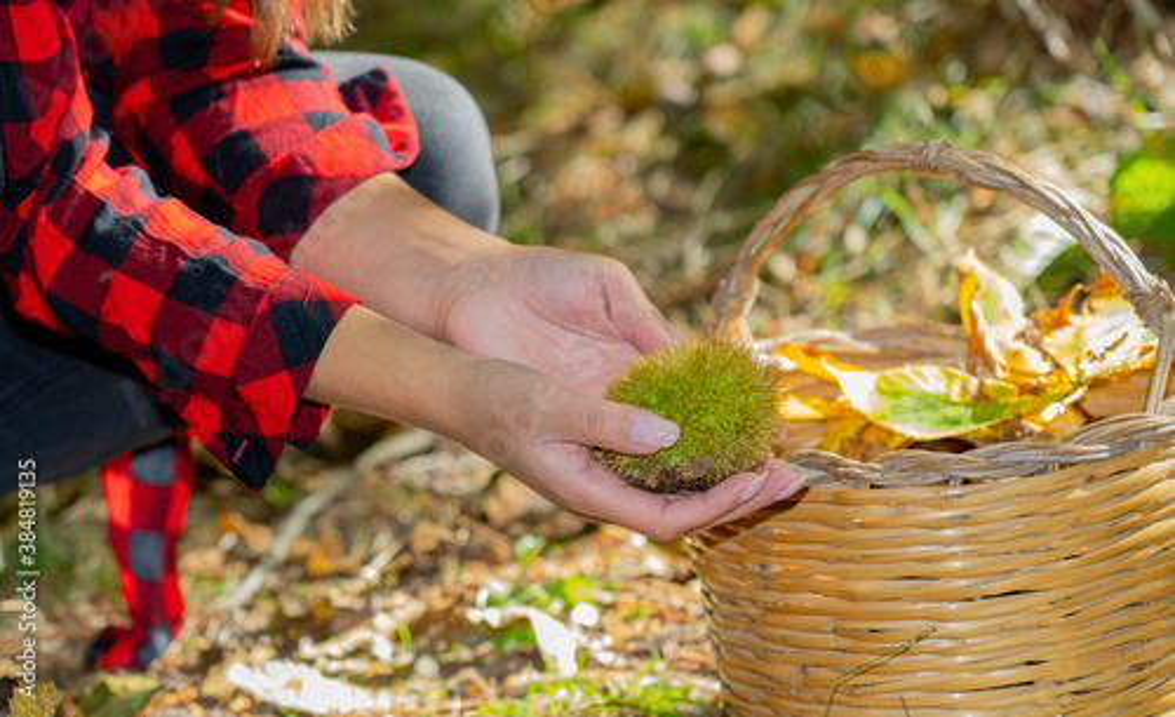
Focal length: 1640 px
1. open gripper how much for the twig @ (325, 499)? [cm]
1.4 centimetres
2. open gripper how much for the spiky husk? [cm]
8.5 centimetres
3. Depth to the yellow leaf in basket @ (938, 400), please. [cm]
88.2 centimetres
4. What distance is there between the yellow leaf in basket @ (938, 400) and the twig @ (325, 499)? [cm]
50.7 centimetres
